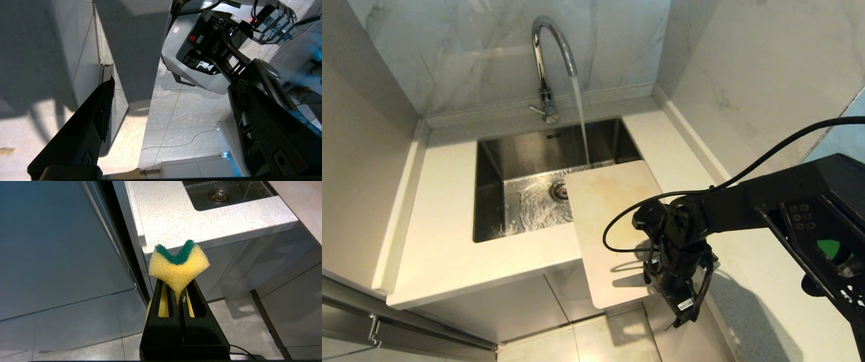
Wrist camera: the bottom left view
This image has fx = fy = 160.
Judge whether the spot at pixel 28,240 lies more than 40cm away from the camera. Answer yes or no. no
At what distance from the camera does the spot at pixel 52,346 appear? 84.6cm
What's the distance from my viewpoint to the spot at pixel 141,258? 43.9cm
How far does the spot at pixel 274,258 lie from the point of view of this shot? 65.5cm
